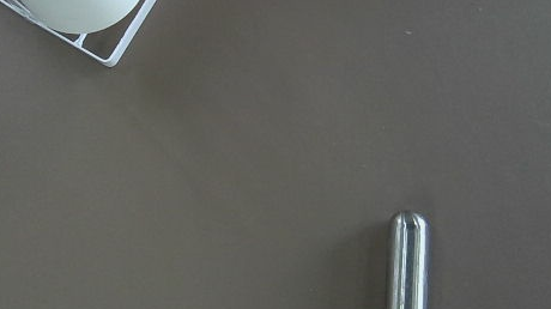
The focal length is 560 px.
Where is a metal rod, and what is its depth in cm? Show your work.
Pixel: (409, 228)
Endpoints: (387, 306), (426, 307)
Size in pixels = √((426 - 387)² + (307 - 306)²) = 39 px
Actual size ≈ 2.2 cm
Depth = focal length × actual size / size in pixels = 560 × 2.2 / 39 = 31.6 cm
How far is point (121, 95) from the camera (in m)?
0.380
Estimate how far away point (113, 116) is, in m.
0.378
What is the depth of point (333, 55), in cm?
37.7
